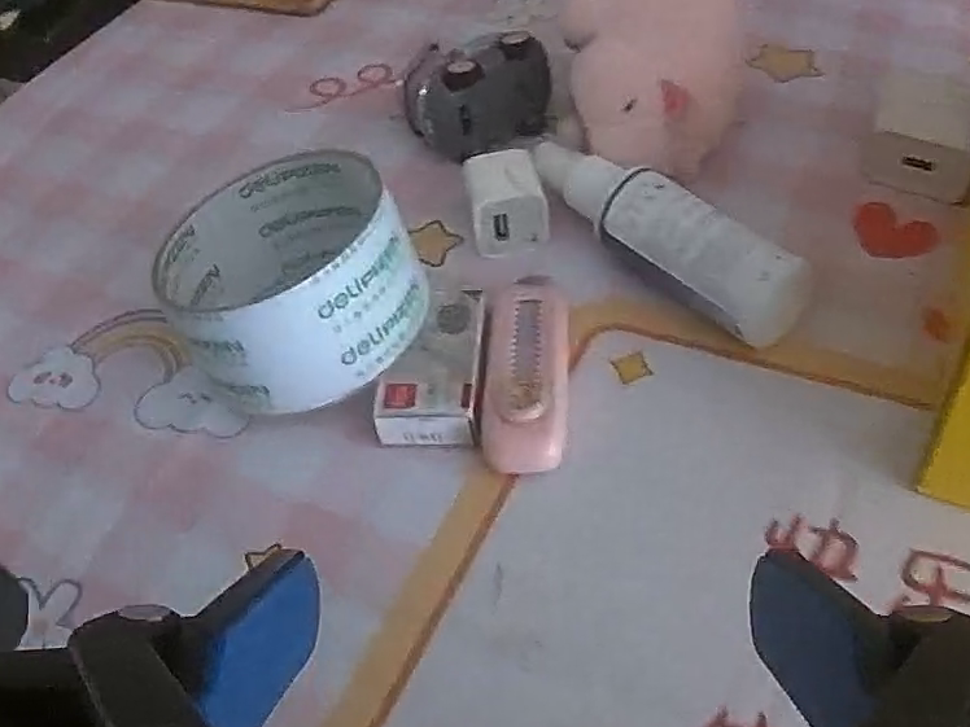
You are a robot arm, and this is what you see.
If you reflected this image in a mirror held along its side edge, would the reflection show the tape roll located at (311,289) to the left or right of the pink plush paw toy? Right
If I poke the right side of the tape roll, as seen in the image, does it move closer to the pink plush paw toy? No
